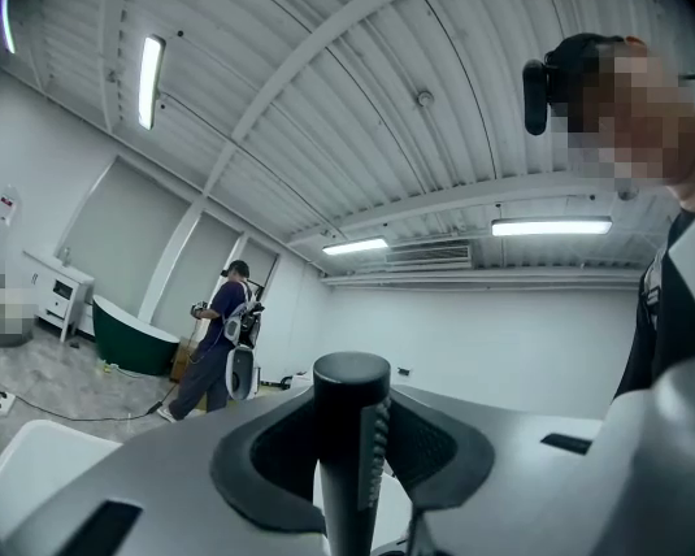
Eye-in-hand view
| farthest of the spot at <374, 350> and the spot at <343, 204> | the spot at <374, 350> |
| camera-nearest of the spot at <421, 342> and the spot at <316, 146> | the spot at <316, 146> |
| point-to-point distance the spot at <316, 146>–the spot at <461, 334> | 3.1 meters |
